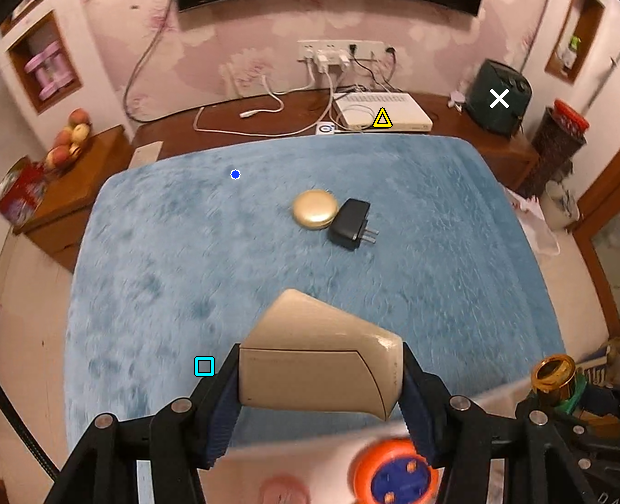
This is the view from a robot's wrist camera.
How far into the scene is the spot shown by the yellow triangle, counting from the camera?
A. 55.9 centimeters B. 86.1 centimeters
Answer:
B. 86.1 centimeters
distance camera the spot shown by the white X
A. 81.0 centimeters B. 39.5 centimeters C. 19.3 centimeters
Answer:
A. 81.0 centimeters
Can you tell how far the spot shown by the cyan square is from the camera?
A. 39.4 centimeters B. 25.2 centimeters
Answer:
B. 25.2 centimeters
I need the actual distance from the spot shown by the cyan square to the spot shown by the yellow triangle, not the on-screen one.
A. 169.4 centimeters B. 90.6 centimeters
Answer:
B. 90.6 centimeters
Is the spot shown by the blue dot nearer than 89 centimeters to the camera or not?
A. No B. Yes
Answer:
B. Yes
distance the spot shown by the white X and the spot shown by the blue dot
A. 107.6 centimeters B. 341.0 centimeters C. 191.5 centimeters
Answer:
A. 107.6 centimeters
